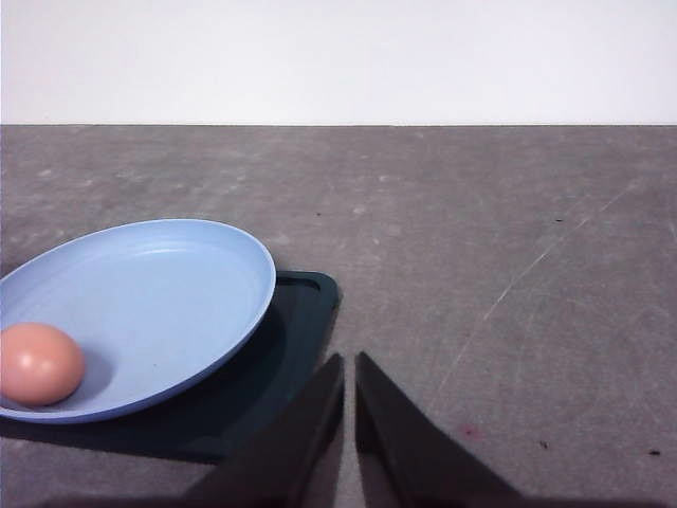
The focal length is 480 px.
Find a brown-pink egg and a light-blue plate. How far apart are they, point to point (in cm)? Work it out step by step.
Brown-pink egg: at (40, 363), depth: about 25.6 cm
Light-blue plate: at (180, 297), depth: about 35.0 cm
Difference across the image: about 4.9 cm
Depth difference = 35.0 - 25.6 = 9.4 cm
Distance = sqrt(difference across the image^2 + depth difference^2) = sqrt(4.9^2 + 9.4^2) = 10.6 cm
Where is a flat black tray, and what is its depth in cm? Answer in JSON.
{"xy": [285, 360], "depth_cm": 29.8}
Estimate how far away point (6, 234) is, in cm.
46.5
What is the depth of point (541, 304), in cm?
33.9
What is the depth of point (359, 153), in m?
0.613
